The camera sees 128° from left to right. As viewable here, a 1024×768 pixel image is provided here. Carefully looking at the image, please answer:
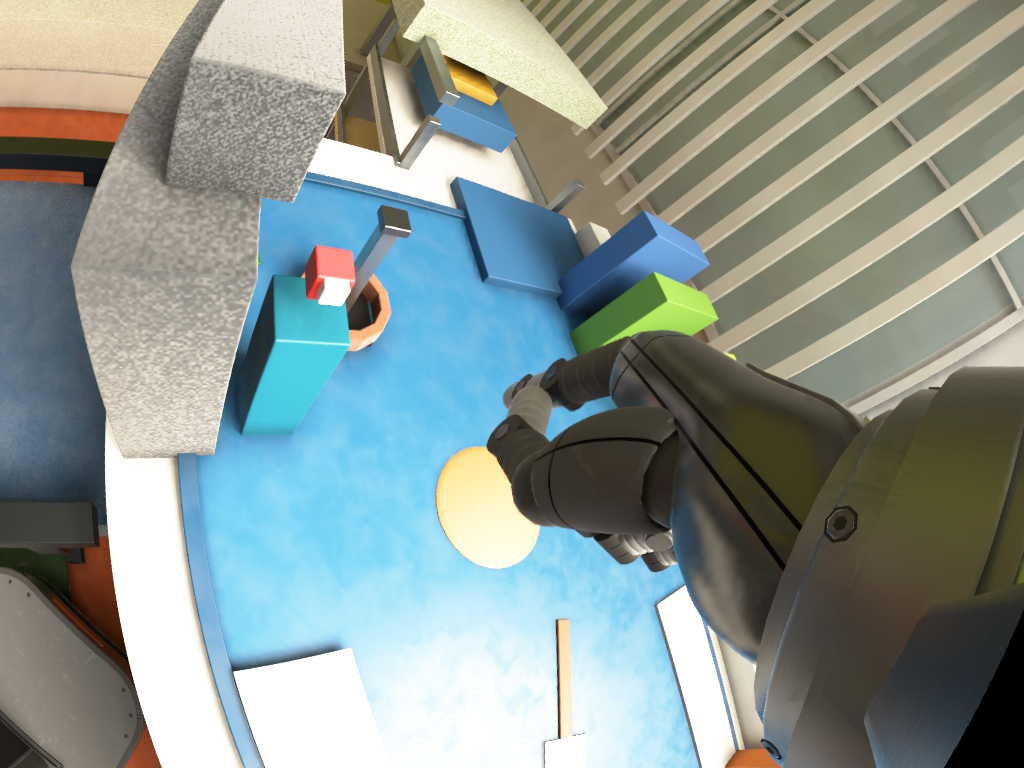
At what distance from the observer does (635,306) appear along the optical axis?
755mm

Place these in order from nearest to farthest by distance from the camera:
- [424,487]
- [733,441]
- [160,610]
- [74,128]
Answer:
[733,441] < [160,610] < [424,487] < [74,128]

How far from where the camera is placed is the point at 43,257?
44.8 cm

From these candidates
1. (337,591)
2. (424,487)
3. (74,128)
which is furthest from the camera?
(74,128)

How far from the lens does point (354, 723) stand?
0.334 meters

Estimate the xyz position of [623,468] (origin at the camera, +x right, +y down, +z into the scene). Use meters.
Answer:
(0.019, 0.015, 0.077)

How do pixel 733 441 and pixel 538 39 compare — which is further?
pixel 538 39

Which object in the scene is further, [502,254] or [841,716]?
[502,254]

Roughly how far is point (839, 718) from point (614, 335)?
2.580 ft

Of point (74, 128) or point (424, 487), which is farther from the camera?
point (74, 128)

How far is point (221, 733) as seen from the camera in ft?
0.883

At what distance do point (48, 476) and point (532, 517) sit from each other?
0.684 m

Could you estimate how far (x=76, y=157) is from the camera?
0.466 metres

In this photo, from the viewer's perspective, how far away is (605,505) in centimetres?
8.0

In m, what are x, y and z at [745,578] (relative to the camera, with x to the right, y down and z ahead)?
(0.030, 0.025, 0.050)

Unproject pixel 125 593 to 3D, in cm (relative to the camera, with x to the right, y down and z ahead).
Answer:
(-34.8, 18.9, 27.7)

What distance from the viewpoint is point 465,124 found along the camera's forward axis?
93.2 cm

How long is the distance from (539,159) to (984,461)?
7.425ft

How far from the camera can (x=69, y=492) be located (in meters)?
0.390

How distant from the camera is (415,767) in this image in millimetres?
352

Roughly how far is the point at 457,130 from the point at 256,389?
84.7cm

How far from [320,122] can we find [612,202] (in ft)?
5.565

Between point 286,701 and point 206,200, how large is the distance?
15.95 inches
